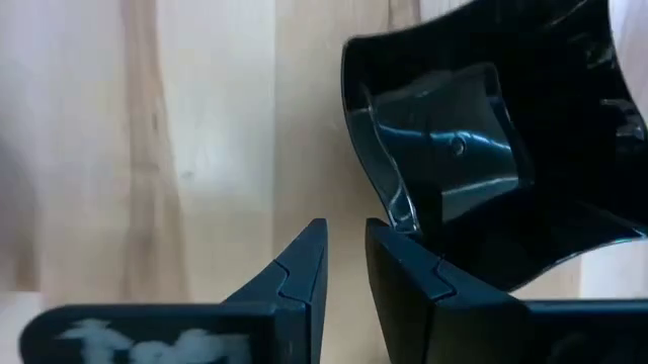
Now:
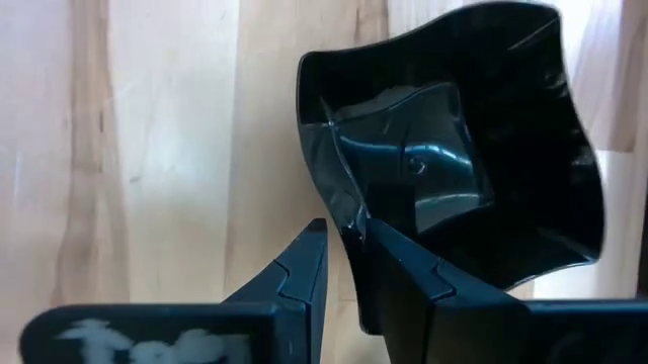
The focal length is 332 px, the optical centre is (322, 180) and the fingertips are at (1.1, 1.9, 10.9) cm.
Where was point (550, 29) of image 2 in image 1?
[593, 2]
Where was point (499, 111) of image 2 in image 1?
[540, 88]
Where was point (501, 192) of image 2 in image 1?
[543, 171]
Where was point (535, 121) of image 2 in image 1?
[579, 95]
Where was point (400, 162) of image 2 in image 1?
[431, 149]
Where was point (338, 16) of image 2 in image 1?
[371, 5]
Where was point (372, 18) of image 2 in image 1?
[404, 5]
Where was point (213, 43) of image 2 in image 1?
[253, 40]
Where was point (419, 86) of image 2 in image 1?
[456, 69]
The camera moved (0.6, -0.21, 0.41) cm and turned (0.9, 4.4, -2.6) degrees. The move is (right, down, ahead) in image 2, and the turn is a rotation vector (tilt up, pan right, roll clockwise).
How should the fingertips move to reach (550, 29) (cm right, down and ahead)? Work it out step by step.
Same point in image 1: (593, 2)
Lens distortion: small
Corrected for the turn = (593, 2) rotated by (-0.9, -4.4, 2.6) degrees = (558, 30)
Parallax in x = 558 - 550 = 8 px, too small to triangulate
Depth: about 9.5 cm
Right of the camera = (x - centre x) * depth / focal length = (550 - 322) * 9.5 / 332 = 6.5 cm
Down from the camera = (y - centre y) * depth / focal length = (29 - 180) * 9.5 / 332 = -4.3 cm
From the fingertips = (right, down, depth) - fingertips = (6.5, -4.3, 9.5) - (1.1, 1.9, 10.9) = (5.4, -6.2, -1.4) cm
Is that point where the fingertips would close? no
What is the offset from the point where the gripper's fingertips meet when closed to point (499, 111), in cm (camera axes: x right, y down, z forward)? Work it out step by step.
Same point in image 1: (540, 88)
Lens distortion: small, but the shift is too small to rely on once the turn is undone
Depth: about 11.0 cm
Right of the camera = (x - centre x) * depth / focal length = (499 - 322) * 11.0 / 332 = 5.9 cm
Down from the camera = (y - centre y) * depth / focal length = (111 - 180) * 11.0 / 332 = -2.3 cm
From the fingertips = (right, down, depth) - fingertips = (5.9, -2.3, 11.0) - (1.1, 1.9, 10.9) = (4.8, -4.2, 0.1) cm
Is that point where the fingertips would close? no
